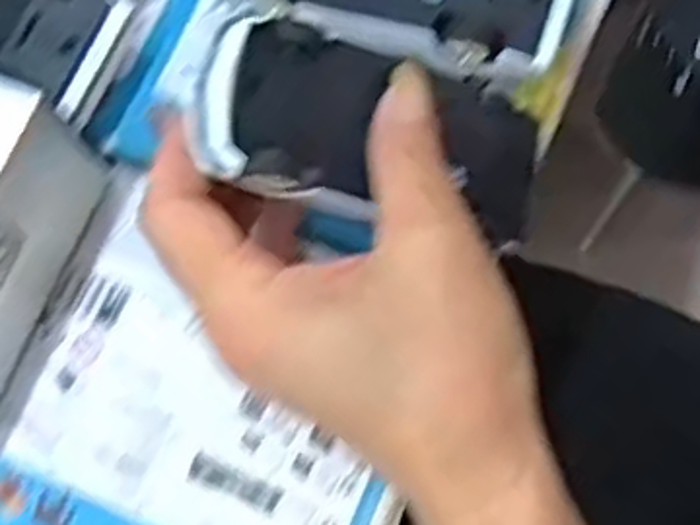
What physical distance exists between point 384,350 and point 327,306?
0.020 meters

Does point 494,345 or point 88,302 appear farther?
point 88,302

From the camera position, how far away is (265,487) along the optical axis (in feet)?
1.234

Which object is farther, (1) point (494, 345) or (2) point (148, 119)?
(2) point (148, 119)

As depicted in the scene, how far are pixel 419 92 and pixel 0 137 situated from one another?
0.128 m

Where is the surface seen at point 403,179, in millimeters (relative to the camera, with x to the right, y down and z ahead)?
(16, -24, 315)

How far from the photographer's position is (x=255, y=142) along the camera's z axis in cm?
31.8

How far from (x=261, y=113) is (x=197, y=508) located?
14.2cm

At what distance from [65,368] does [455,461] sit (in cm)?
16.2

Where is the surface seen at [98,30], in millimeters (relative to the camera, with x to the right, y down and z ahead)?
(-90, -83, 383)

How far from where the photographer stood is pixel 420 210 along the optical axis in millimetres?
307

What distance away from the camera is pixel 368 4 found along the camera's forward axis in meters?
0.381

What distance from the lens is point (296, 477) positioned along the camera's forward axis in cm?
37.7

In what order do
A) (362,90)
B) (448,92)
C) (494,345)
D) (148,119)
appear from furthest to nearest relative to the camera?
(148,119) → (448,92) → (362,90) → (494,345)

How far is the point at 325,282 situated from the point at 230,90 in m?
0.064

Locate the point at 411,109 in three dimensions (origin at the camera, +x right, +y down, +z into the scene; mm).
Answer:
(19, -47, 331)

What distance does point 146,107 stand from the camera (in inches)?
16.26

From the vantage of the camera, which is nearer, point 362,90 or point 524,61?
point 362,90

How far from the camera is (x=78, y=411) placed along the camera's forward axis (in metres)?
0.389

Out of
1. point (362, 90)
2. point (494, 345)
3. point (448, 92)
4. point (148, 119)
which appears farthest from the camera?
point (148, 119)

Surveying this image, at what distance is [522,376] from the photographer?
0.992 ft

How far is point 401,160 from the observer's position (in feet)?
1.045

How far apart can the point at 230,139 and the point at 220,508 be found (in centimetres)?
13.4
